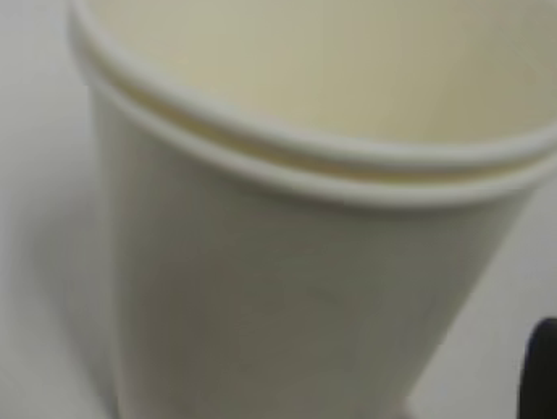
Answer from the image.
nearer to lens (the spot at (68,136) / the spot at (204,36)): spot at (204,36)
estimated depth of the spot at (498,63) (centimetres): 12.8
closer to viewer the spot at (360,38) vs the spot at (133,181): spot at (133,181)
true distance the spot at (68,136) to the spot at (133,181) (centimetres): 12.1
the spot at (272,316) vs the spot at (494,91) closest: spot at (272,316)
